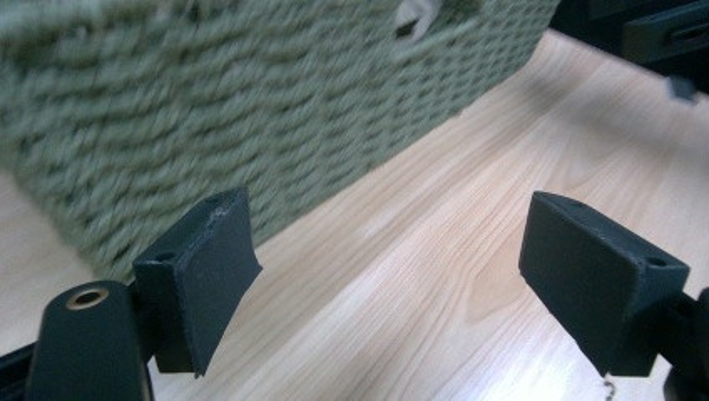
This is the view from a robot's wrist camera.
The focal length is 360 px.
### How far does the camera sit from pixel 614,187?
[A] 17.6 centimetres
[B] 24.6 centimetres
B

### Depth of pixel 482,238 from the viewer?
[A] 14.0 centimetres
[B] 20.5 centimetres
B

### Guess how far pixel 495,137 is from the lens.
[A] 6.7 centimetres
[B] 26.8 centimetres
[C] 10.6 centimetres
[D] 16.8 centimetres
B

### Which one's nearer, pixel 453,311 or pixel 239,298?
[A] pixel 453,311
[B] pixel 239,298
B

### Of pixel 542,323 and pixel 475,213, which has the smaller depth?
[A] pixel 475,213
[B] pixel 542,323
B

